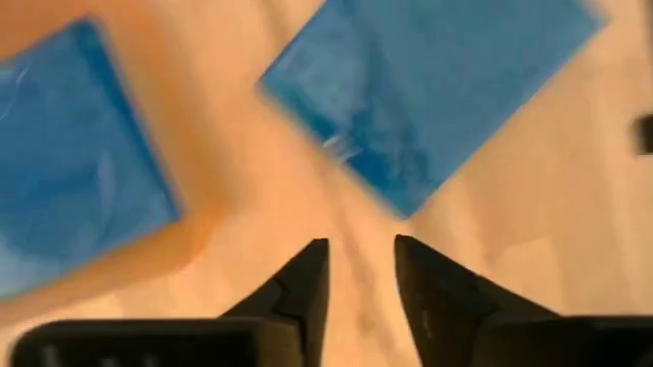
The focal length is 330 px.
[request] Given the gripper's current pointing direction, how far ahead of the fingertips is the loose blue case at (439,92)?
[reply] 115 mm
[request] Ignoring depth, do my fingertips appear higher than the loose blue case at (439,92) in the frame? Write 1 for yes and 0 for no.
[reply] 0
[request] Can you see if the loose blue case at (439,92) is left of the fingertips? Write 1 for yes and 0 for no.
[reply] 0
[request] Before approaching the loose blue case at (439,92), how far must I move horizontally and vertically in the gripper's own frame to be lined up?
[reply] 57 mm to the right / 41 mm up
